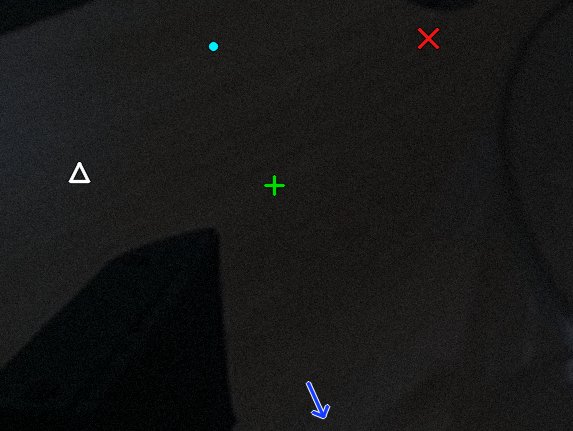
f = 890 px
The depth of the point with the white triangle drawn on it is 14.4 inches.
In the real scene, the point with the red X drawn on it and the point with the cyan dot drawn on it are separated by 4.1 inches, point to point.
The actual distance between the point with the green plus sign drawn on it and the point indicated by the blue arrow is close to 4.2 inches.
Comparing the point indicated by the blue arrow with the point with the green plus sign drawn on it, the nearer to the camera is the point indicated by the blue arrow.
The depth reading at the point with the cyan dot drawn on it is 16.6 inches.
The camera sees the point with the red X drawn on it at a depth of 17.0 inches.
